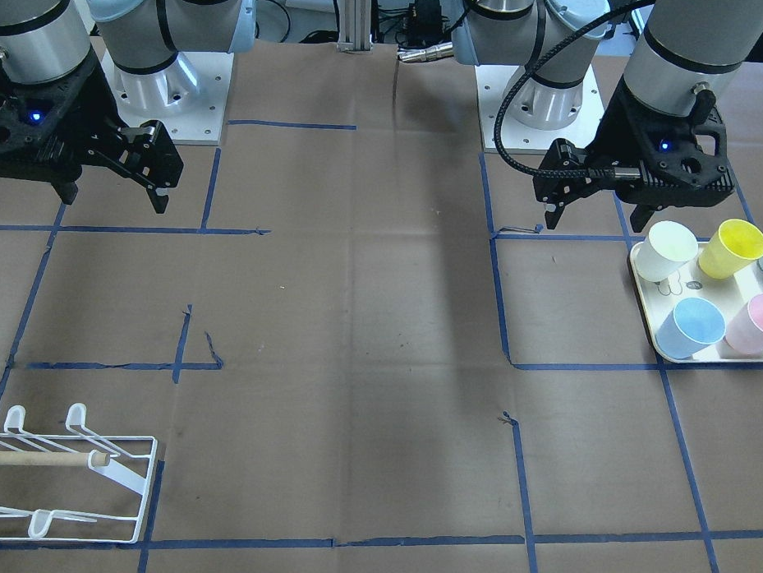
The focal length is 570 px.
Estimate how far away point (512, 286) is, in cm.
93.8
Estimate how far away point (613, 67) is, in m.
1.218
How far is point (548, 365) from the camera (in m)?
0.870
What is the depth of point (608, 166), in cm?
51.8
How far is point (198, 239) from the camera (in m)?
0.948
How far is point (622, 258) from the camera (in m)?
0.973
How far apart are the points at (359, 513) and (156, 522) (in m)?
0.261
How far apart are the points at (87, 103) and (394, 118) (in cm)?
72.8
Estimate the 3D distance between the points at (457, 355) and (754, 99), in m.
0.879
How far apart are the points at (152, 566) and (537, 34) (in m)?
0.953
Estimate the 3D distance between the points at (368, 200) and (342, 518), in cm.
52.0
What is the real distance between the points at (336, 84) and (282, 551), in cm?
85.1
